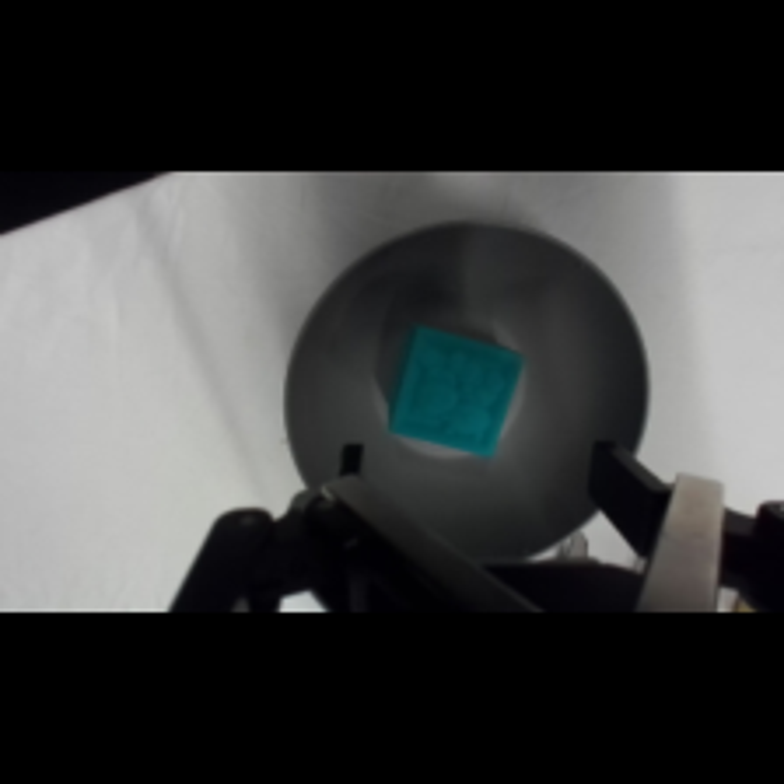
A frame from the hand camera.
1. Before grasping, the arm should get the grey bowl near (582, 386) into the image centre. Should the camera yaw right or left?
right
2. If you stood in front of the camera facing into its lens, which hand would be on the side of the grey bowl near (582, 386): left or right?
left
